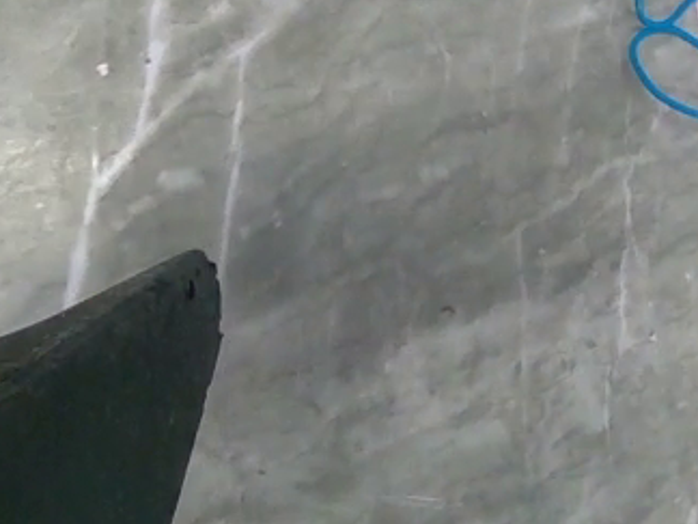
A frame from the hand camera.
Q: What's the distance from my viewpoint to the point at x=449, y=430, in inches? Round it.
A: Looks like 9 in.
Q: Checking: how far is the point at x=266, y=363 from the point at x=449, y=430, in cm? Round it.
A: Just about 5 cm.
